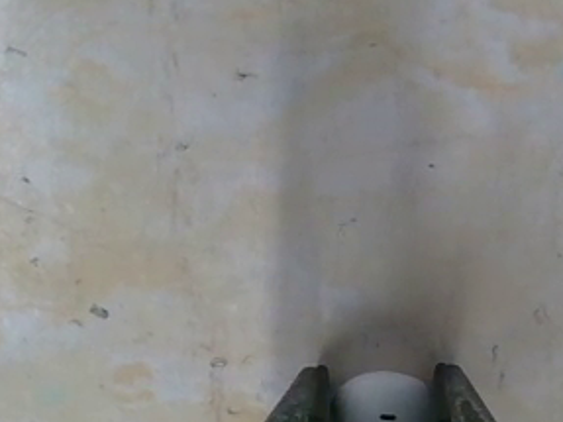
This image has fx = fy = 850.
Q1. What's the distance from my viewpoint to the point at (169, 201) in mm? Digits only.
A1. 143

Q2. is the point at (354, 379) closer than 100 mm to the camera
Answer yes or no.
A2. no

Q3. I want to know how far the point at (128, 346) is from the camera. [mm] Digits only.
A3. 154

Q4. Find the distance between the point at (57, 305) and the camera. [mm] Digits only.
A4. 153

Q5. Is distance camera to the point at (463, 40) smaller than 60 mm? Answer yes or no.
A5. no

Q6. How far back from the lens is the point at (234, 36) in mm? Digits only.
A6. 132

